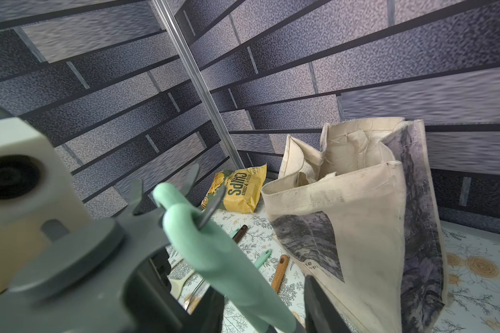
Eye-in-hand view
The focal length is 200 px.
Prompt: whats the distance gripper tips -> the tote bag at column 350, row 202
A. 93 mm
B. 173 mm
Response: B. 173 mm

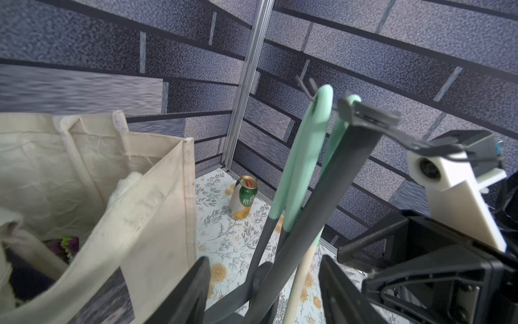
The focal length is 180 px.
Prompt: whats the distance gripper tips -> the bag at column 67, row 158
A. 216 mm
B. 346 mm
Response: B. 346 mm

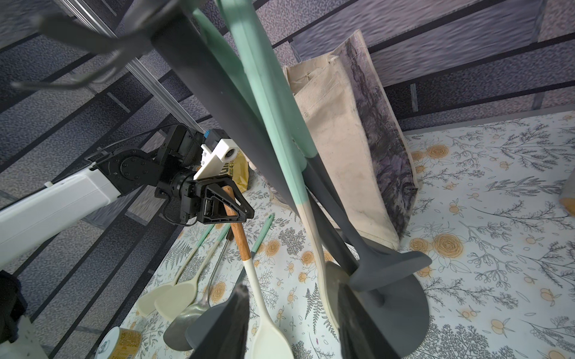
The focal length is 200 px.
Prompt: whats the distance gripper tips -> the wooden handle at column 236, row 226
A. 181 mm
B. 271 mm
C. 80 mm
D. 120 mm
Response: B. 271 mm

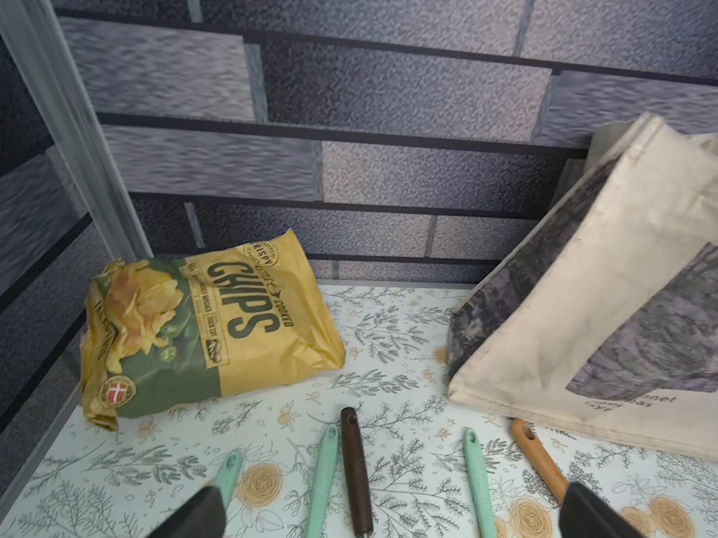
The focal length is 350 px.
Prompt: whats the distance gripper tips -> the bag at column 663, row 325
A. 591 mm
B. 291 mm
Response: B. 291 mm

